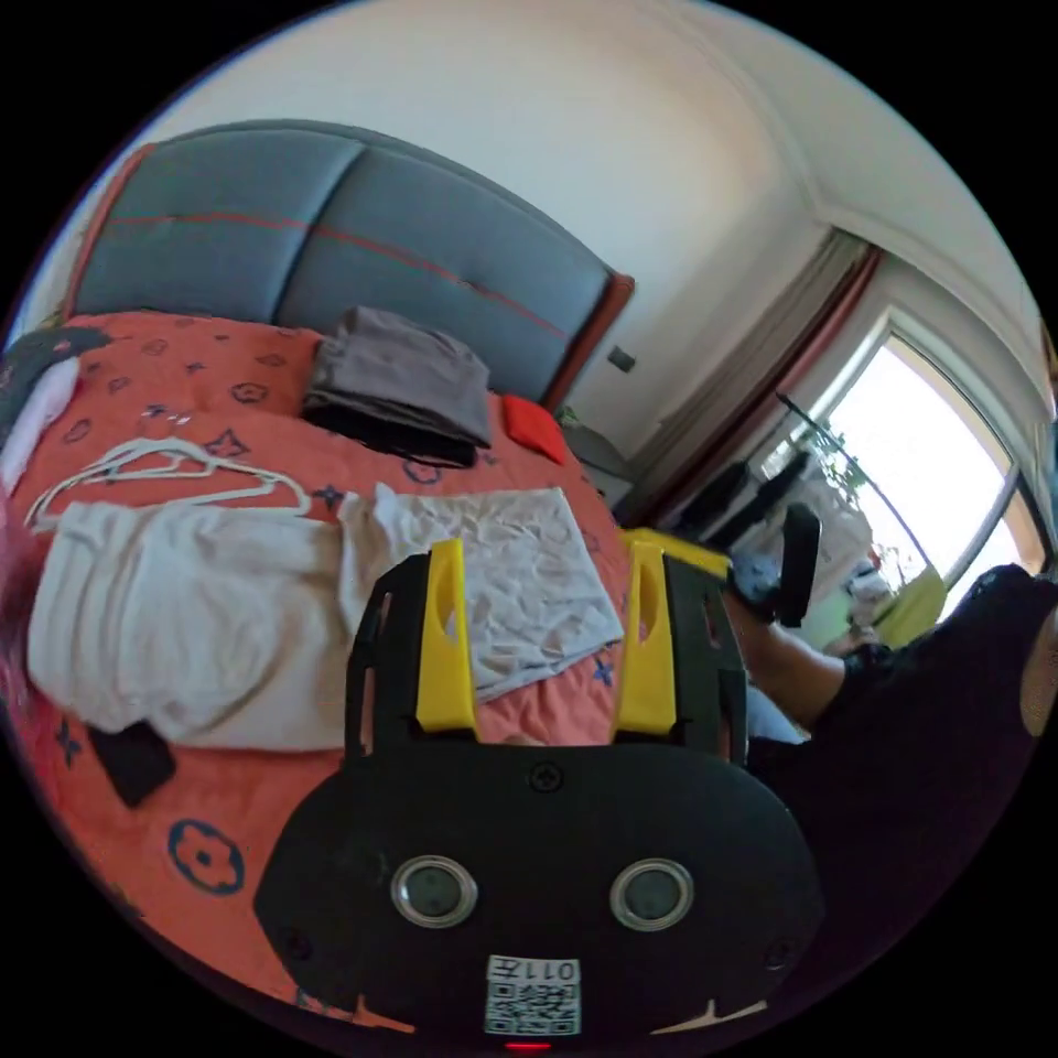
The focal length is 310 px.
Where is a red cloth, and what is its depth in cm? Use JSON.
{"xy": [527, 424], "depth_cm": 79.9}
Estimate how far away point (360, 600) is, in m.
0.262
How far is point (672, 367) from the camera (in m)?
1.338
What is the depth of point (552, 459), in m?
0.798
